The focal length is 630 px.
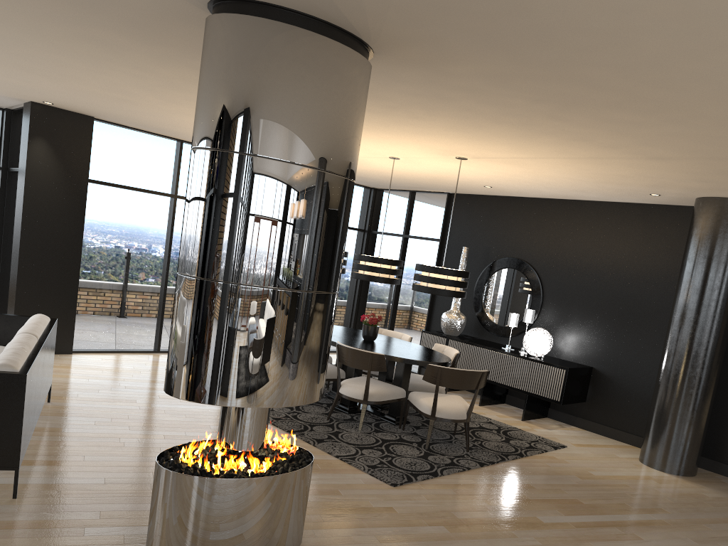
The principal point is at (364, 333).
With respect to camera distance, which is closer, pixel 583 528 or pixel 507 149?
pixel 583 528

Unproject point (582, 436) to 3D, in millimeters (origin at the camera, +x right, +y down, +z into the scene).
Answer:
(2532, 1193, 7269)

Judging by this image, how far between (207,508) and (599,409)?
223 inches

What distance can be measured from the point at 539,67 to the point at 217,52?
154cm

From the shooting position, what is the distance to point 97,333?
25.2 feet

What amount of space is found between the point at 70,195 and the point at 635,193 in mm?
6150

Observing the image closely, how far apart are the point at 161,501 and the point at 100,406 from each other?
286cm

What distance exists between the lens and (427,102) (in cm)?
408

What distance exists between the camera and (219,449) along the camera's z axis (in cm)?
321

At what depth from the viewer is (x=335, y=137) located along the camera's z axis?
3.05 metres

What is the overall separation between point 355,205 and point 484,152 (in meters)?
4.68

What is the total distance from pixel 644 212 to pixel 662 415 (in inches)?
92.9

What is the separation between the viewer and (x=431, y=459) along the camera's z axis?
5.51 m

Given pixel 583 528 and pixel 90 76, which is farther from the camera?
pixel 90 76

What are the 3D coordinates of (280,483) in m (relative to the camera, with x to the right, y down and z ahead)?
(-0.43, 0.78, 3.25)

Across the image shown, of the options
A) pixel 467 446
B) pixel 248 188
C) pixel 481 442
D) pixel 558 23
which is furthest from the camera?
pixel 481 442

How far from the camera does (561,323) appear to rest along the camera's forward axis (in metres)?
7.85

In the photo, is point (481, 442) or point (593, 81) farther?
point (481, 442)

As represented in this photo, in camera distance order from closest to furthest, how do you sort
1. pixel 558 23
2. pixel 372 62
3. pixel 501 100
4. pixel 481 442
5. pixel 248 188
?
pixel 558 23
pixel 248 188
pixel 372 62
pixel 501 100
pixel 481 442

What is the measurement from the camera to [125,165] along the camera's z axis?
24.6 ft

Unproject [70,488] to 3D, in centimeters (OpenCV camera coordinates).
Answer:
(-183, 97, 391)

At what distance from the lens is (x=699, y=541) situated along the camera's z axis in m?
4.63

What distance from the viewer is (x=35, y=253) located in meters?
6.92
